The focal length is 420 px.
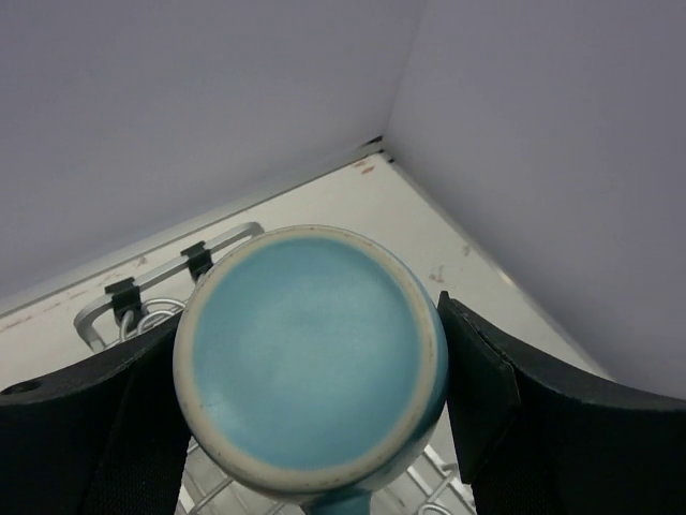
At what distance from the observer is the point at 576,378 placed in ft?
0.265

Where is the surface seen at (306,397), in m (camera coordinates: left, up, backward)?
(0.010, -0.031, -0.094)

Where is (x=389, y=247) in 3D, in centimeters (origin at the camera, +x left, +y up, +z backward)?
(-6.3, 2.1, -66.6)

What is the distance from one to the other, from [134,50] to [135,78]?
2.9 cm

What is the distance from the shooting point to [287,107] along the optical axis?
0.604m

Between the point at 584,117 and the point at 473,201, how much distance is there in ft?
0.764

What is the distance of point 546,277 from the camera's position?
0.678 metres

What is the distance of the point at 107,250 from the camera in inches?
22.60

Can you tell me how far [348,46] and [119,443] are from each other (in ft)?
2.015

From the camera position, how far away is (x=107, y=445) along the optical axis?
0.079 meters

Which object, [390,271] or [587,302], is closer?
[390,271]

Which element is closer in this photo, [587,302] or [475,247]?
[587,302]

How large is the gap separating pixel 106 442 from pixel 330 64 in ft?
1.988

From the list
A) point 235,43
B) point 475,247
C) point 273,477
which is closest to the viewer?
point 273,477

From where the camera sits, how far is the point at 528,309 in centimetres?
65.7

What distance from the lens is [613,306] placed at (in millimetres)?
607

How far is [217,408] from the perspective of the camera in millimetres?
93

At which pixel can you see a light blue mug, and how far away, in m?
(310,354), 0.098 m
